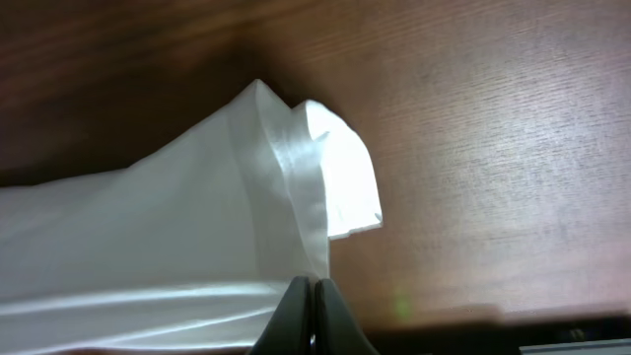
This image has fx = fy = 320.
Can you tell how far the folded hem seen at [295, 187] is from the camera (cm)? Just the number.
20.8
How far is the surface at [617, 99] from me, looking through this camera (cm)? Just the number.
18.2
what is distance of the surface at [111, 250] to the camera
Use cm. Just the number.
24.3
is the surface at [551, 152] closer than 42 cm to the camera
Yep
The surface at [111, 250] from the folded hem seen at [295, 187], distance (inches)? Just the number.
6.1
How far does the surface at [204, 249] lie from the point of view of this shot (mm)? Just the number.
232
